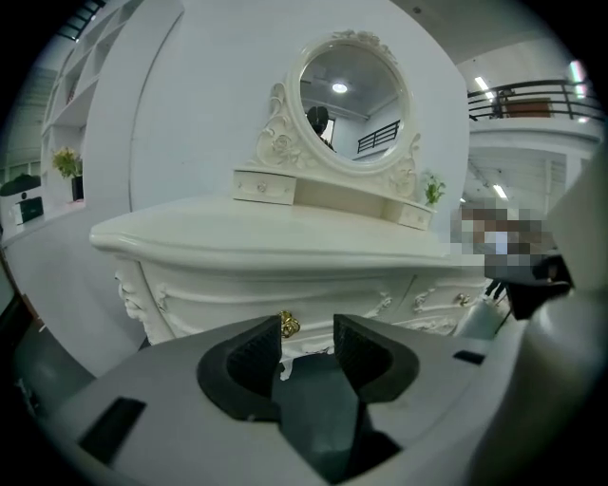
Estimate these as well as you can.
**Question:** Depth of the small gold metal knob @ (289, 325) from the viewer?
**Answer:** 15.4 centimeters.

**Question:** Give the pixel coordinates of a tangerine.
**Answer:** I can't spot any tangerine.

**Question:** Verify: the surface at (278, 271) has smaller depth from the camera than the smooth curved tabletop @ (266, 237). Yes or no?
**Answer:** Yes.

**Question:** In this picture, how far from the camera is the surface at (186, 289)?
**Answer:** 11.3 centimeters.

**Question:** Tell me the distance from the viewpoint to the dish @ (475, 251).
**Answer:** I can't tell, because I don't see any dish.

